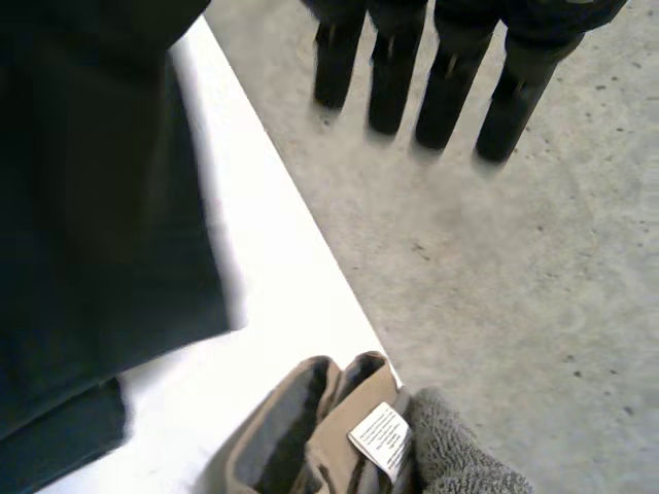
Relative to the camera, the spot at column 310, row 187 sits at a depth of 54.9 cm.
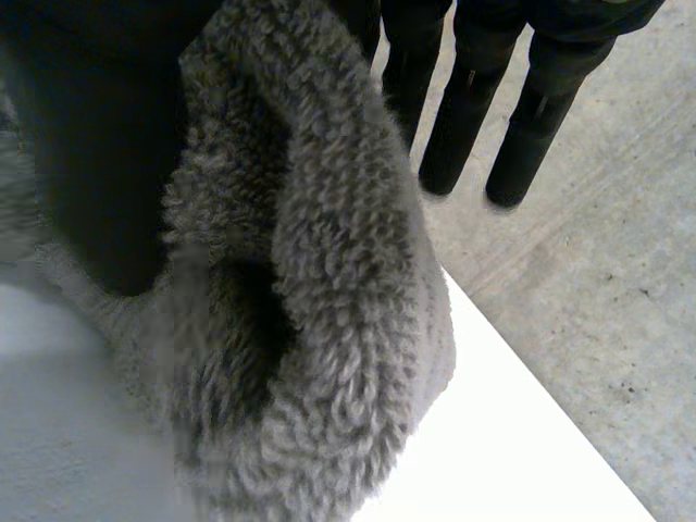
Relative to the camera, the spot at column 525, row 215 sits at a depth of 59.2 cm.
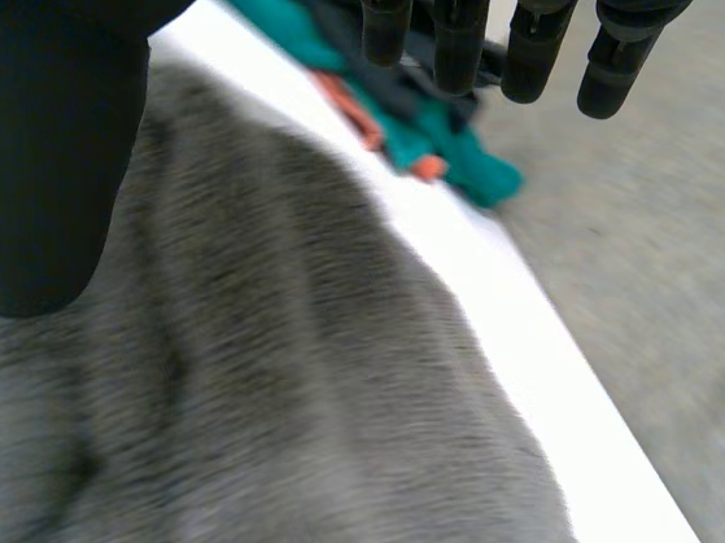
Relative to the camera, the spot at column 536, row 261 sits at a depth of 71.8 cm.
